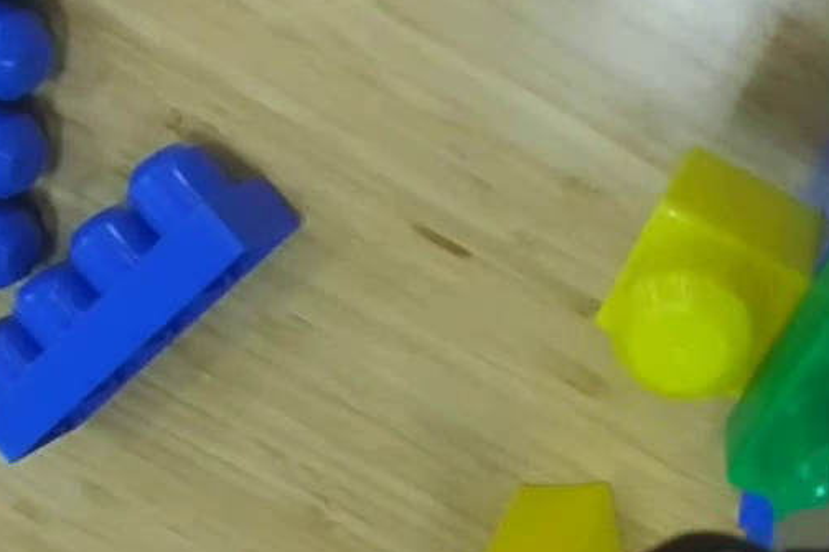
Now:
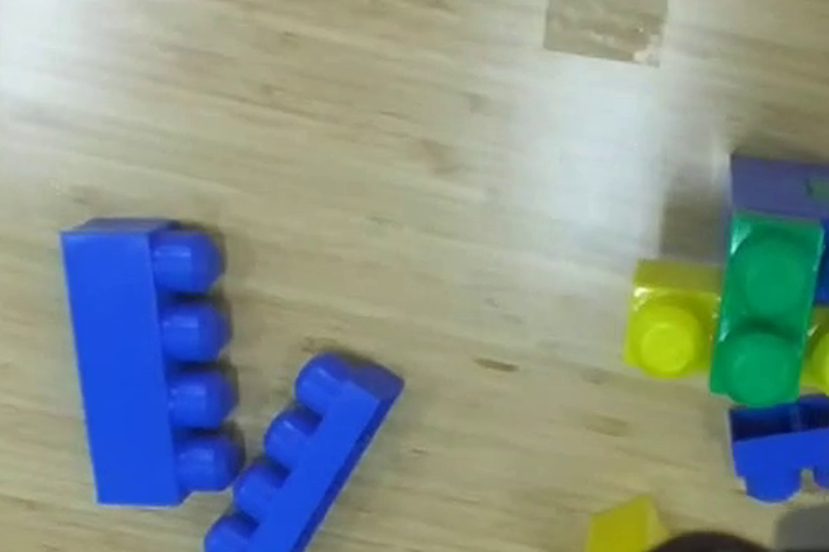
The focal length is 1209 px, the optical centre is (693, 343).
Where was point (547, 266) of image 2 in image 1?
[556, 123]
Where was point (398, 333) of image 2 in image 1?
[308, 148]
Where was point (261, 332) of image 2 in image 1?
[106, 77]
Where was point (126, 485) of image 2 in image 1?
out of view
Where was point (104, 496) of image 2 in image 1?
out of view
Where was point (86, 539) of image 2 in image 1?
out of view
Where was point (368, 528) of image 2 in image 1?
[207, 395]
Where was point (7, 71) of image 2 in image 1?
out of view
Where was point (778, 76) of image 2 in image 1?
out of view
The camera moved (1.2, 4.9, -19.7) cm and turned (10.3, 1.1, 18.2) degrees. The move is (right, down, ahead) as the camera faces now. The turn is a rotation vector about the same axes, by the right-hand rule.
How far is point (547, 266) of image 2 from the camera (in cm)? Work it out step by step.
Same point in image 1: (556, 123)
Lens distortion: small
With the camera's turn undone = (556, 123) rotated by (-10.3, -1.1, -18.2) degrees = (507, 395)
Shift in y = 395 - 266 = 129 px
Pixels from centre = 395 - 343 = 52 px
Depth = (focal length * move down - pixels from centre * move ahead) / shift = (1209 * 4.9 - 52 * (-19.7)) / 129 = (5924.1 - (-1024.4)) / 129 = 6948.5 / 129 = 53.9 cm
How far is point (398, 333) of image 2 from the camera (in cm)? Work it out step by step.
Same point in image 1: (308, 148)
Lens distortion: small
With the camera's turn undone = (308, 148) rotated by (-10.3, -1.1, -18.2) degrees = (276, 496)
Shift in y = 496 - 333 = 163 px
Pixels from centre = 496 - 343 = 153 px
Depth = (focal length * move down - pixels from centre * move ahead) / shift = (1209 * 4.9 - 153 * (-19.7)) / 163 = (5924.1 - (-3014.1)) / 163 = 8938.2 / 163 = 54.8 cm
